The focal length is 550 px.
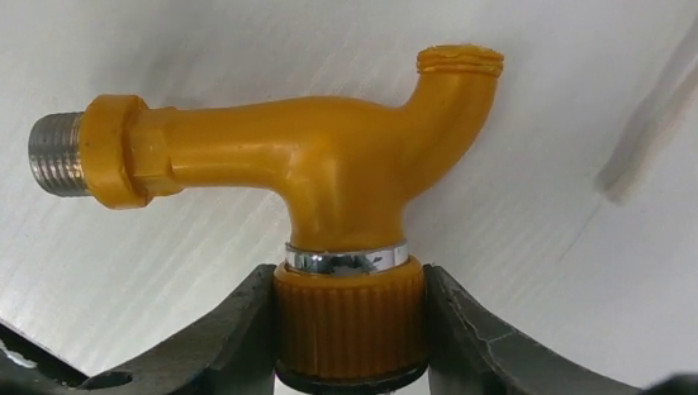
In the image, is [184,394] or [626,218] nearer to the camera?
[184,394]

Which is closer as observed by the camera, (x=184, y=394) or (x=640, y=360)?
(x=184, y=394)

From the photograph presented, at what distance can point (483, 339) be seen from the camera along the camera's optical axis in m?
0.092

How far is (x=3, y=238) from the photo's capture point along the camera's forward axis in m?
0.163

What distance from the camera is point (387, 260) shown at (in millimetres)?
124

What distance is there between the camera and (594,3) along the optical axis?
0.150 metres

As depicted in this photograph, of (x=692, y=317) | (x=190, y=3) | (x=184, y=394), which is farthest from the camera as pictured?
(x=692, y=317)

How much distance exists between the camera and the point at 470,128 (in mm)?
128

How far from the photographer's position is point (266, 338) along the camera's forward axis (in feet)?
0.397

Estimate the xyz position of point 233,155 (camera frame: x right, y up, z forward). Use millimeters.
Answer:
(-26, 9, 124)

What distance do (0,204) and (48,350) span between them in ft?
0.156

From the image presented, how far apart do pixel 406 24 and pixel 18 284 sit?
5.43 inches

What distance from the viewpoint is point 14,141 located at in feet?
0.513

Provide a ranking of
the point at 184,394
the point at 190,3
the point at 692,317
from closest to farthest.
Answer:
the point at 184,394, the point at 190,3, the point at 692,317

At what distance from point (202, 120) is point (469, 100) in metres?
0.061

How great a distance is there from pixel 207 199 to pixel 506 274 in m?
0.093

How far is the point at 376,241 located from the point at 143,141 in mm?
57

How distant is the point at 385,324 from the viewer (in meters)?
0.121

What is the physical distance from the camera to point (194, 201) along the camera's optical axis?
0.527 feet

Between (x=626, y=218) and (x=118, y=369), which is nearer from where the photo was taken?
(x=118, y=369)

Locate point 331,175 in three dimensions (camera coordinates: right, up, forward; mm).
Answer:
(-4, 5, 121)

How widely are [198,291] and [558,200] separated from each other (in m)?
0.112

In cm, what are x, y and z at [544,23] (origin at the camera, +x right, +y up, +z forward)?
(5.4, 4.8, 15.1)
